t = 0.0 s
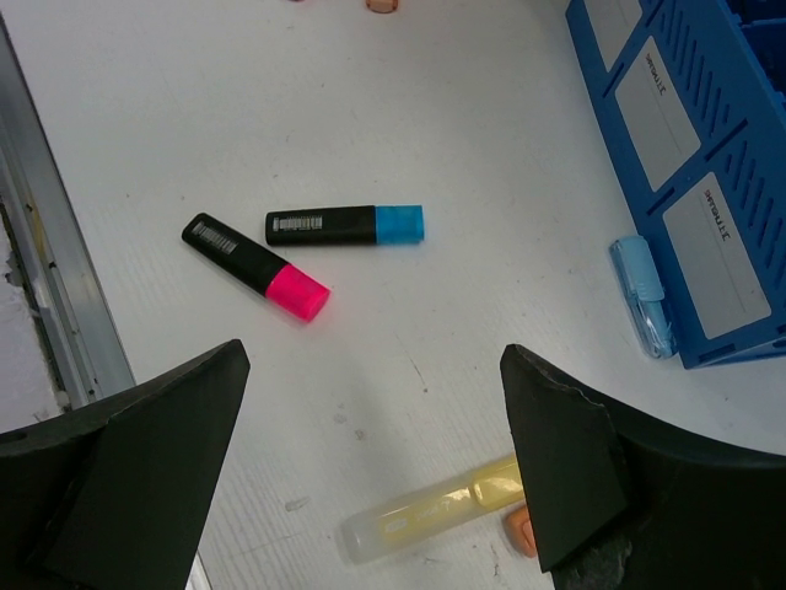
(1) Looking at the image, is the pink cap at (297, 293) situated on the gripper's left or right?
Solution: Left.
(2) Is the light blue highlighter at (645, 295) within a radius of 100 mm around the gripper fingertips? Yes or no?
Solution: No.
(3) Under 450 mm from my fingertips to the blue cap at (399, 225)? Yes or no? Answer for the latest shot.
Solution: Yes.
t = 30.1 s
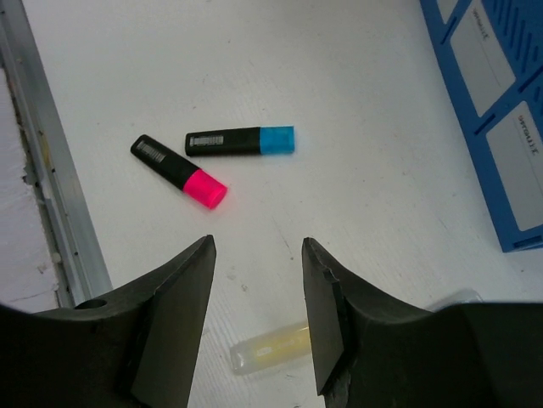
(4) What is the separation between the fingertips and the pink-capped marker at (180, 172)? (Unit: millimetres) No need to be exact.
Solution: Approx. 181 mm.
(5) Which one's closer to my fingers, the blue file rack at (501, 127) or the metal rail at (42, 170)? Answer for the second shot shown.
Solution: The blue file rack.
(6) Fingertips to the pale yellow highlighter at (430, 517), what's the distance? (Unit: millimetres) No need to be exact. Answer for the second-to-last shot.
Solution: Approx. 153 mm.
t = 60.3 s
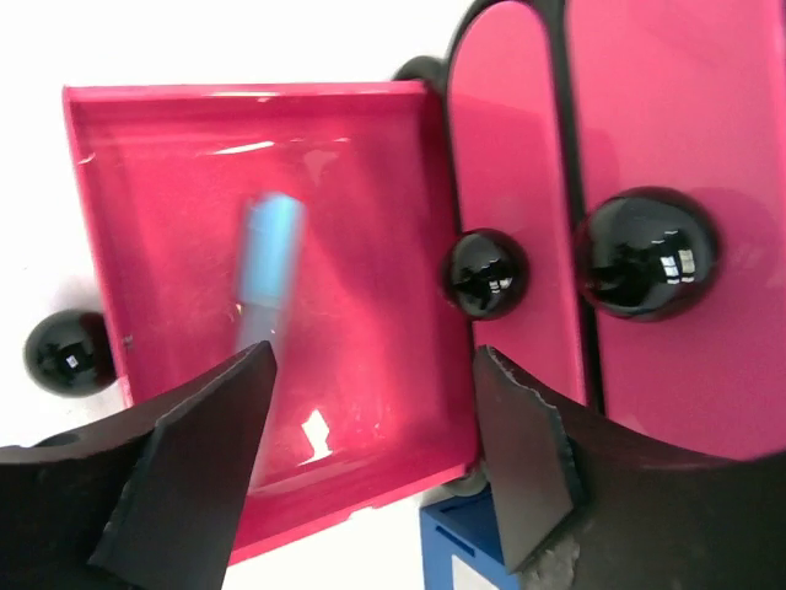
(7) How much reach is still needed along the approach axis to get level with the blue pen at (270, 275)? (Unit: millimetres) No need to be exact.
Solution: Approx. 50 mm.
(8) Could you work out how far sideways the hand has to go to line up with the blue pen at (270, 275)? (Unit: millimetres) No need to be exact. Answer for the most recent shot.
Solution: Left: 44 mm.
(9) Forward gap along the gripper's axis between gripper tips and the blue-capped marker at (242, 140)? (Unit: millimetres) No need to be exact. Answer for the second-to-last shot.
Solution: Approx. 165 mm.
